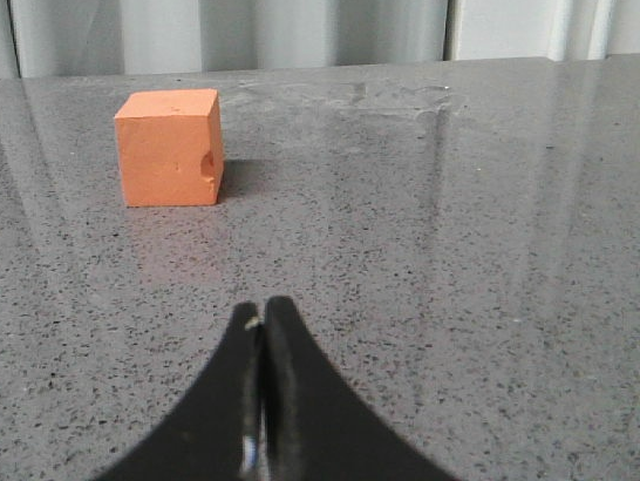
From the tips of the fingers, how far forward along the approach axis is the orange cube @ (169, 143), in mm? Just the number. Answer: 247
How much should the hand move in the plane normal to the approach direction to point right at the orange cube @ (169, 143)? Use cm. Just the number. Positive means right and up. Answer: (-6.2, -3.1)
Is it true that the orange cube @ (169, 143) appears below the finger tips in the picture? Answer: no
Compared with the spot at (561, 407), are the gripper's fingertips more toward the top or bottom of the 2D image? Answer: top
